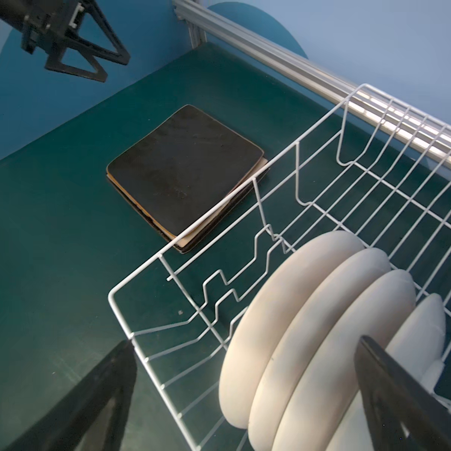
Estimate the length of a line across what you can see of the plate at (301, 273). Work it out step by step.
Physical span ≈ 15.7 cm
Edge pixels: (221, 407), (335, 231)
Apparent span = √((335 − 221)² + (407 − 231)²) = 210 px
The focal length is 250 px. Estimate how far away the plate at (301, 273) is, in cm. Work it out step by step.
Depth = focal length × physical span / apparent span = 250 × 15.7 / 210 = 18.7 cm
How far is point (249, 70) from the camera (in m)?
0.621
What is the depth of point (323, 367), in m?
0.161
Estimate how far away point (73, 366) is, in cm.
33.4
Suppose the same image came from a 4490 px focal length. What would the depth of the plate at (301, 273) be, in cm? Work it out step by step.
Depth = focal length × physical span / apparent span = 4490 × 15.7 / 210 = 335.7 cm
